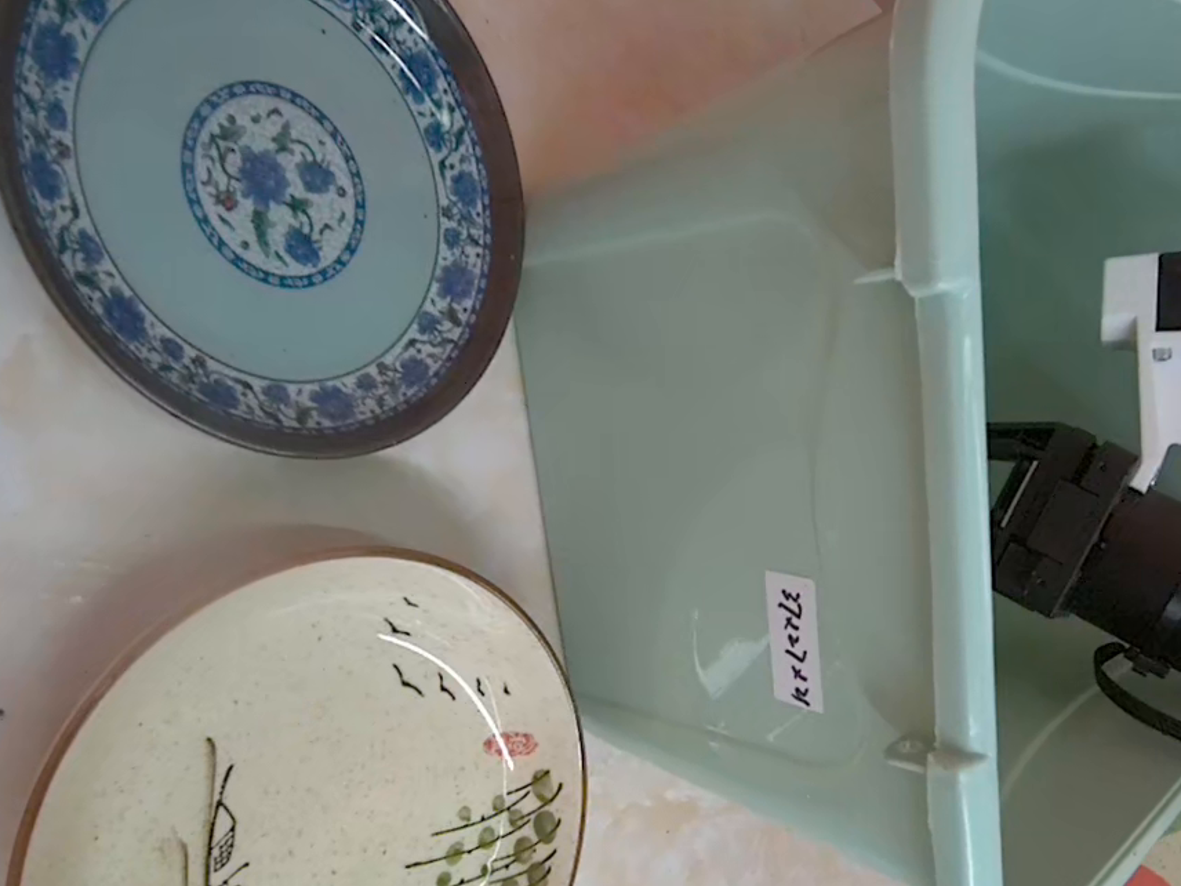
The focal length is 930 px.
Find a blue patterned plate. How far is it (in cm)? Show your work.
Pixel: (253, 146)
Endpoints: (39, 271), (468, 37)
Size in pixels = √((468 - 39)² + (271 - 37)²) = 489 px
Actual size ≈ 14.7 cm
Depth = focal length · actual size / size in pixels = 930 · 14.7 / 489 = 28.0 cm
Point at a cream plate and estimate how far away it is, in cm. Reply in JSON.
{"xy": [300, 843], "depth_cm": 29.6}
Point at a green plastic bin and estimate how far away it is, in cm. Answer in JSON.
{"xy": [814, 291], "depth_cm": 22.9}
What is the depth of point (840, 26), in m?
0.460
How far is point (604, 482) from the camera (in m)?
0.322
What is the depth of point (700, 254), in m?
0.258
